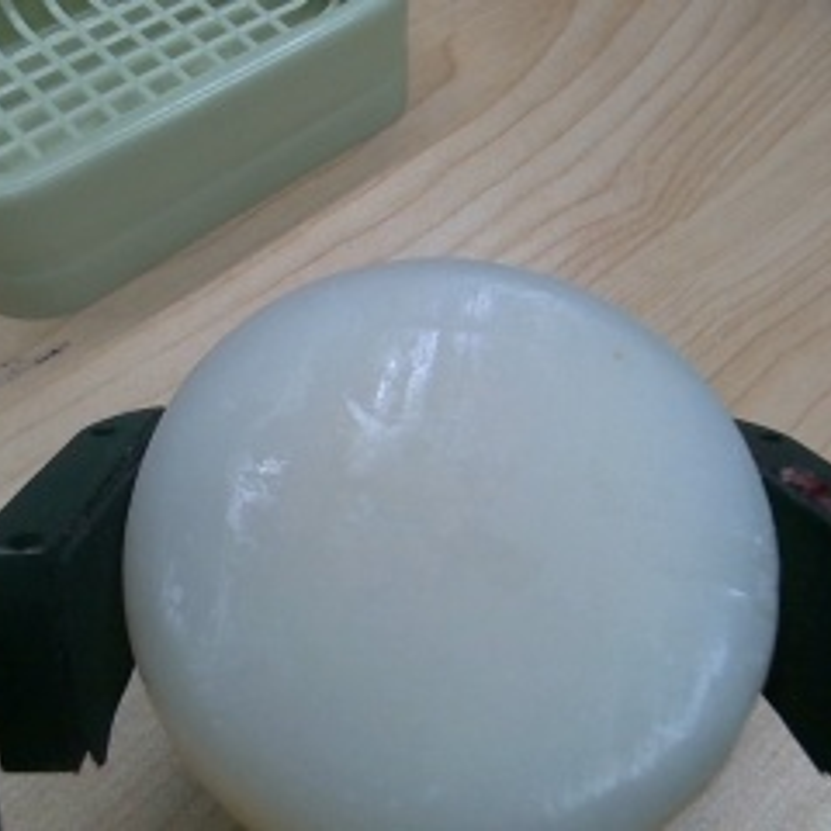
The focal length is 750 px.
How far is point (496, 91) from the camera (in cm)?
19.9
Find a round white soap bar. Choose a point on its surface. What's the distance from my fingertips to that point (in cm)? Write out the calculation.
Where the fingertips would meet: at (414, 466), depth ≈ 11.4 cm
Round white soap bar: at (455, 562), depth ≈ 6.7 cm
Forward = object depth - fingertip depth = 6.7 - 11.4 = -4.7 cm
Right of the fingertips ≈ 0.0 cm
Down from the fingertips ≈ 0.6 cm
Distance = √(forward² + right² + down²) = √((-4.7)² + 0.0² + 0.6²) = 4.7 cm
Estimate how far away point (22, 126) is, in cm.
17.0
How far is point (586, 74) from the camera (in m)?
0.203
